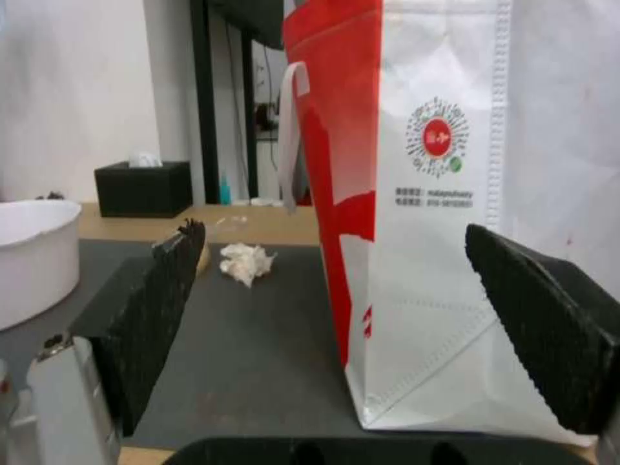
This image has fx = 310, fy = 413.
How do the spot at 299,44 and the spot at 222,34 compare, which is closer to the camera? spot at 299,44
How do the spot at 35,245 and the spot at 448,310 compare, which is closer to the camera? spot at 448,310
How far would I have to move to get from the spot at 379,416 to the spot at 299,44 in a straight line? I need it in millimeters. 273
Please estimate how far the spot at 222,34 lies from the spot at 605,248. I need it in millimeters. 1229
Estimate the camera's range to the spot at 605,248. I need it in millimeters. 232
